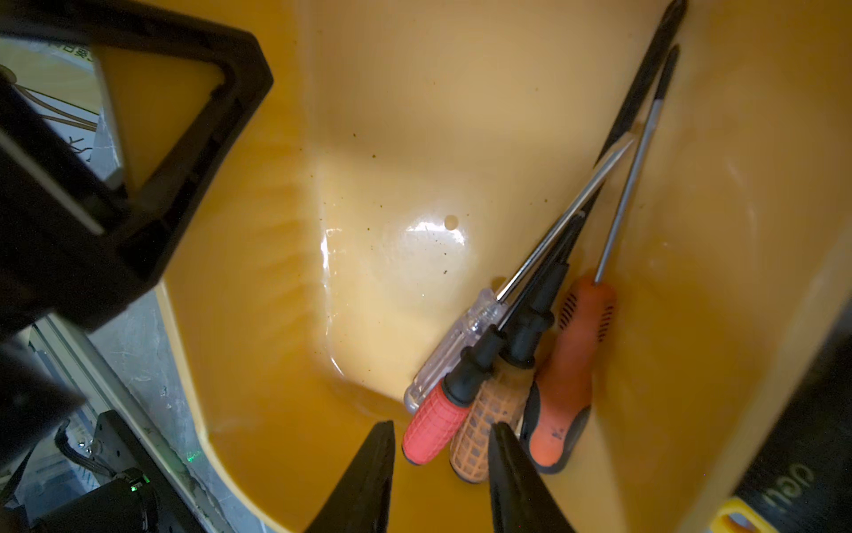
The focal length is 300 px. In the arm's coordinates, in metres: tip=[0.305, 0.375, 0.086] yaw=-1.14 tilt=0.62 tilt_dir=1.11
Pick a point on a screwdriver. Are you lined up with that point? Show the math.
Screwdriver: pixel (557, 409)
Spot straight below the gripper: (462, 400)
Offset right in the picture ~ 0.035 m
Offset up in the picture ~ -0.003 m
Picture right, in the arm's axes = (cos(yaw), sin(yaw)) = (cos(-1.14), sin(-1.14)) = (0.418, -0.909)
Picture up, in the arm's axes = (-sin(yaw), cos(yaw)) = (0.909, 0.418)
Move = offset right * picture right + offset up * picture up = 0.035 * (0.418, -0.909) + (-0.003) * (0.909, 0.418) = (0.012, -0.033) m
Goal = tip + move = (0.305, 0.375) + (0.012, -0.033) = (0.317, 0.342) m
Length of the move = sqrt(0.012**2 + (-0.033)**2) = 0.035 m
Lined up (within 0.02 m)? 0.035 >= 0.02, so no
